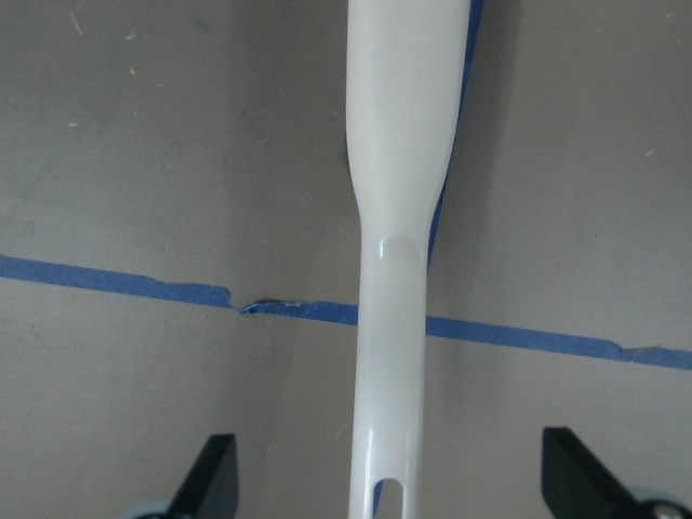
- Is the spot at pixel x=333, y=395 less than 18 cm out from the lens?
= no
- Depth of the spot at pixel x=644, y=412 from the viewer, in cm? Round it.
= 26
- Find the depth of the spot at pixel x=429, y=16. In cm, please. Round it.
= 16
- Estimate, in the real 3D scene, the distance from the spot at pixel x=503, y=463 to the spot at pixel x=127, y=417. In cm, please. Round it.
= 19
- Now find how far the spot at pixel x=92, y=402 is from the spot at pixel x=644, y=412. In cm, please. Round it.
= 28
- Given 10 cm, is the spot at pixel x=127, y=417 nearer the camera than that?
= no
